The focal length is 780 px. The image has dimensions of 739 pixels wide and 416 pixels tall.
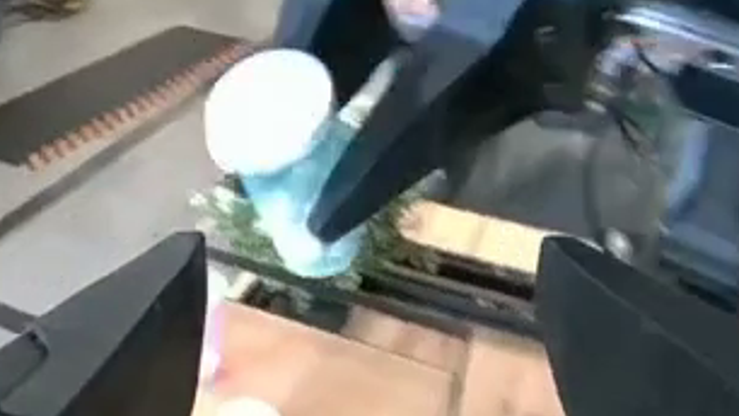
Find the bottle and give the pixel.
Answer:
(293, 168)

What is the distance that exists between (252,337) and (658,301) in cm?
40.8

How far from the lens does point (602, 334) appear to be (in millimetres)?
91

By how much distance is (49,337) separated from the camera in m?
0.072

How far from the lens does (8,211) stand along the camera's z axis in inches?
91.13

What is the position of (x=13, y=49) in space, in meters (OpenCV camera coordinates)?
(-1.625, -0.718, 3.408)

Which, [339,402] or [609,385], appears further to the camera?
[339,402]

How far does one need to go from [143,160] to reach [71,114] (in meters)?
0.490

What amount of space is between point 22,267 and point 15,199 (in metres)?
0.367

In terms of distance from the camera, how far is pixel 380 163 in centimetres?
17.9

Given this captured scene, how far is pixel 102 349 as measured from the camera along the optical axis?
7.0 cm

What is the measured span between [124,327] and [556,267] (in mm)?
55

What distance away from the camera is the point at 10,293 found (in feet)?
6.564

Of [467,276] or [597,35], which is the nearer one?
[597,35]

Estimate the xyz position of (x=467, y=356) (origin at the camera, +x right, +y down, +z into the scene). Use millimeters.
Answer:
(83, 127, 697)

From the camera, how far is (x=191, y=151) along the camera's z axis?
2738mm

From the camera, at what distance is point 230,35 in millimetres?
3750

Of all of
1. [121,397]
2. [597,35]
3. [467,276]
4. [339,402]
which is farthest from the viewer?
[467,276]
